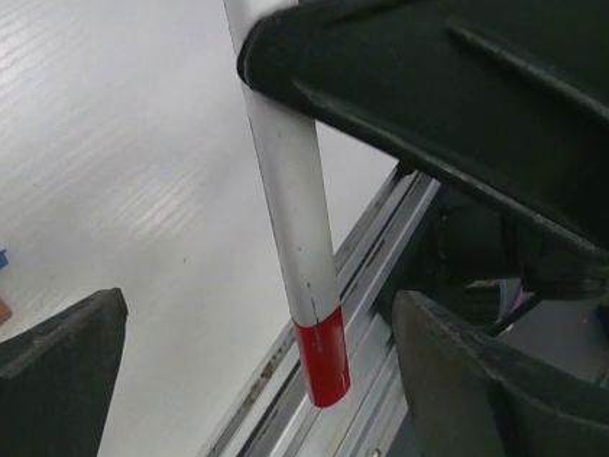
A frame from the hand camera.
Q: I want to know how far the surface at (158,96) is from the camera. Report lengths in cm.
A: approximately 30.4 centimeters
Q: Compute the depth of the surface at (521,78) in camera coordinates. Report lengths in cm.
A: approximately 10.3 centimeters
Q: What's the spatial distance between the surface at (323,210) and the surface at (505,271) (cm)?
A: approximately 33.9 centimeters
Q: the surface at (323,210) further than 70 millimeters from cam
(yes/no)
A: yes
